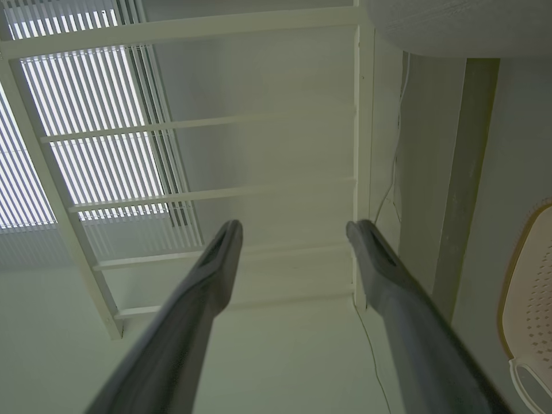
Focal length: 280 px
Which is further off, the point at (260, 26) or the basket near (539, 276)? point at (260, 26)
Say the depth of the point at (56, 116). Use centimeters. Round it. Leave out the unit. 86
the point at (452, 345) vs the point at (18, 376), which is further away point at (18, 376)
